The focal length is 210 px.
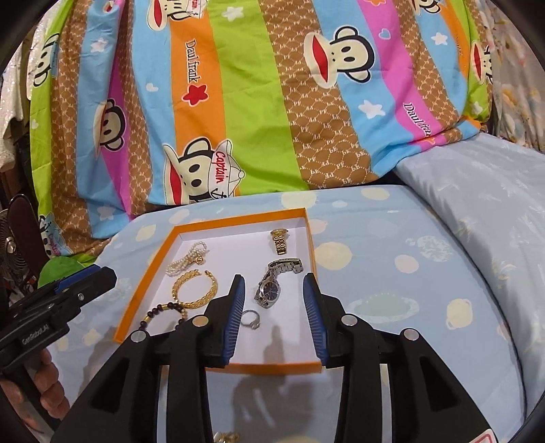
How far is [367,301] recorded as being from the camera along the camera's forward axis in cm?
18.3

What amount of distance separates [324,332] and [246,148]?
437 millimetres

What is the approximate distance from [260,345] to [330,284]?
0.311 feet

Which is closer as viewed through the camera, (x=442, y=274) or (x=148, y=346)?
(x=148, y=346)

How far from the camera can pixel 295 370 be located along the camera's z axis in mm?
132

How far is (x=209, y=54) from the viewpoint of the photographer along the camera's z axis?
0.397m

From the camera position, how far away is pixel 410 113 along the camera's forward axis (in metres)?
0.399

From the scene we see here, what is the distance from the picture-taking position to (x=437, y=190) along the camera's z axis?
24.7 centimetres

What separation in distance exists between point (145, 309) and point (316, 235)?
24.2cm

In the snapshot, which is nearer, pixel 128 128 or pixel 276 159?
pixel 276 159

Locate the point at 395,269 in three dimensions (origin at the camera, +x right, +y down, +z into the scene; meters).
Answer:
(0.135, 0.044, 0.204)

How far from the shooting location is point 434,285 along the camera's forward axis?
6.70 inches

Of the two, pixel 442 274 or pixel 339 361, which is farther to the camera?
pixel 442 274

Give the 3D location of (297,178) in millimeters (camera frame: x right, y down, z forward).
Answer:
(48, -103, 414)

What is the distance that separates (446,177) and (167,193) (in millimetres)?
608

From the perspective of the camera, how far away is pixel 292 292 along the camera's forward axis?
213mm

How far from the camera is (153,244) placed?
339 mm
